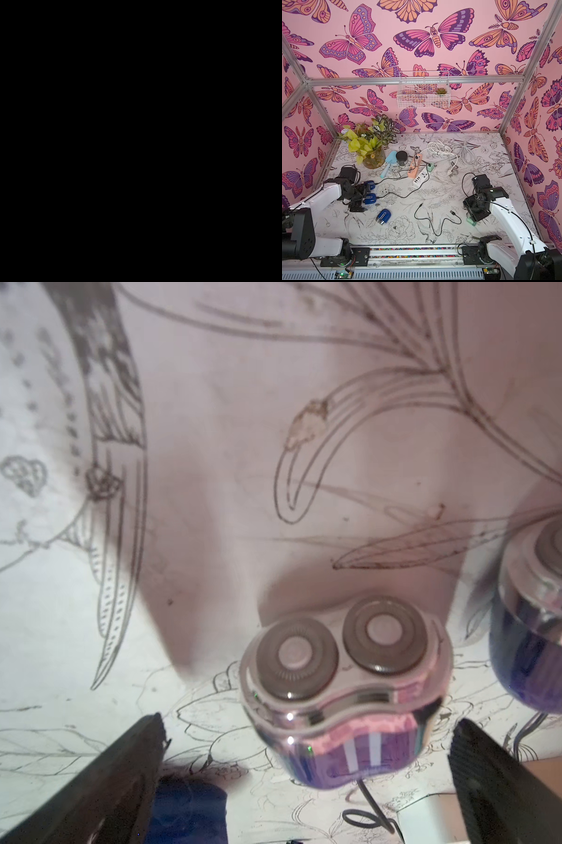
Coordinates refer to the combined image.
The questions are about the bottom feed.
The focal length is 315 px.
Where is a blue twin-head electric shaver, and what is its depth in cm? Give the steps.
Position in the image: (341, 695)
Edges: (250, 720), (451, 662)
Span in the image = √((451 - 250)² + (720 - 662)²) = 209 px
Physical span ≈ 5.4 cm
Depth = focal length × physical span / span in the image = 315 × 5.4 / 209 = 8.1 cm
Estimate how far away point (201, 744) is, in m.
0.140
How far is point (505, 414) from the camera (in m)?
0.069
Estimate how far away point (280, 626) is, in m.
0.086
